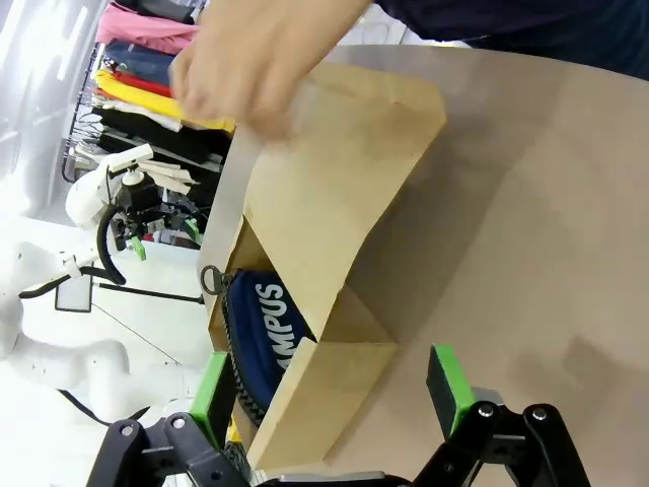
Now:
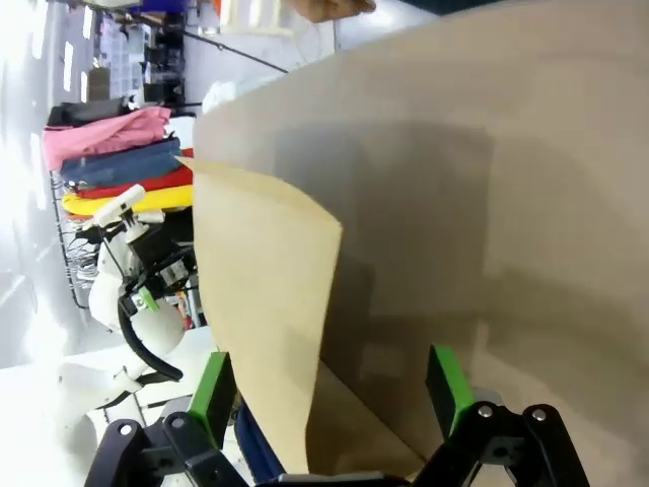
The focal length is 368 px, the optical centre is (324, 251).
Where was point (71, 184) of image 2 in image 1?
[111, 62]
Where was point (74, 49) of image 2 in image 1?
out of view
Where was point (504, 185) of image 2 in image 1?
[525, 150]
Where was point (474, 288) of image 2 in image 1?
[486, 204]
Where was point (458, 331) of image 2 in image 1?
[465, 232]
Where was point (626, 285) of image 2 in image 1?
[578, 213]
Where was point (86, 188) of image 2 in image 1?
[124, 72]
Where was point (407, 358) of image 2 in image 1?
[415, 252]
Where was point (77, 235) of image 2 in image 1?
[94, 110]
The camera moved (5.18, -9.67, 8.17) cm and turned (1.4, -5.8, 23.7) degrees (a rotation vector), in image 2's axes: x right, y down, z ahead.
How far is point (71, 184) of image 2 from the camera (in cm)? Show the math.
Match in image 1: (111, 62)
Lens distortion: too large to triangulate
Depth by eye ≈ 146.5 cm
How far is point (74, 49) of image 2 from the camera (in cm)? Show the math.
Match in image 1: out of view, so can't triangulate
Depth by eye ≈ 474.0 cm
